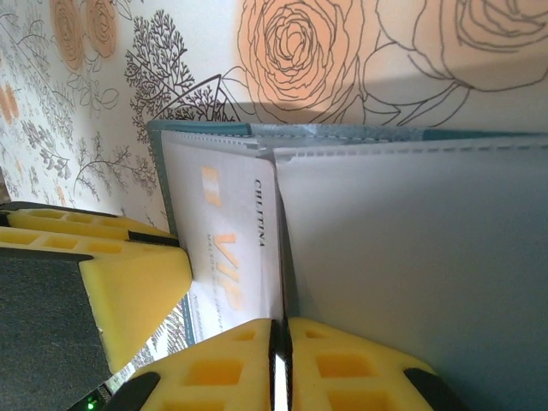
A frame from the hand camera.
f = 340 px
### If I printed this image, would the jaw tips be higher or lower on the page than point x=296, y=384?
higher

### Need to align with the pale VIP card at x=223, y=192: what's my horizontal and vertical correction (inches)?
0.6 inches to the left, then 1.4 inches up

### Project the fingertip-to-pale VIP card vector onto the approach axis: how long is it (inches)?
0.7 inches

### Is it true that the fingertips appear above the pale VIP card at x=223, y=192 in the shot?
no

